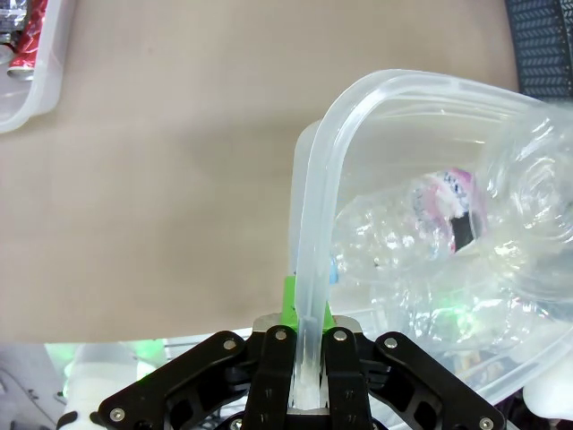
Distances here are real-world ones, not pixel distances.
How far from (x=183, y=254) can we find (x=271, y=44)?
0.858ft

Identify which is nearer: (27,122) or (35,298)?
(27,122)

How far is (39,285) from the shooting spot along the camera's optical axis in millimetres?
314

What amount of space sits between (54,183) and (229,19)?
268 mm

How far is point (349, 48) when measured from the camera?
0.356 meters

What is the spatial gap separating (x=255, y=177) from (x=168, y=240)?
0.401 ft

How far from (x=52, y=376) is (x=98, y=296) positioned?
4.813 ft

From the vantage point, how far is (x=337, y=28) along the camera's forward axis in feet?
1.132

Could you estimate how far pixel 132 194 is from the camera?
0.328 meters

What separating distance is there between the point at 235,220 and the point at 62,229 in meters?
0.208

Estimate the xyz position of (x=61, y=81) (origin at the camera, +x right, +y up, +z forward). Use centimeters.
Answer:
(-24.5, 15.1, 27.0)

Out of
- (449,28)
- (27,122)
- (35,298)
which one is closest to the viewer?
(27,122)

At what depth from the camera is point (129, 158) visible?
0.318 m

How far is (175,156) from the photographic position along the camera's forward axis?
0.332 m

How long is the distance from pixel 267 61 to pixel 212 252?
0.227 meters

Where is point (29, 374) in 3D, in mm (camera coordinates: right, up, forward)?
(-1328, -798, 1155)

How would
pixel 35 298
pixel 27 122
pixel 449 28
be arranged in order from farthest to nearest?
pixel 449 28, pixel 35 298, pixel 27 122

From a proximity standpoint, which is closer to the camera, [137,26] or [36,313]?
[137,26]

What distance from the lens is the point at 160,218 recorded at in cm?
34.4

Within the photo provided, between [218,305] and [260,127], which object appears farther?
[218,305]

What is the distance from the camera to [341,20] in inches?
13.53

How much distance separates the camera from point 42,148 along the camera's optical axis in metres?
0.282

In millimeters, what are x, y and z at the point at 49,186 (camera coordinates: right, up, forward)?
(-266, 37, 295)
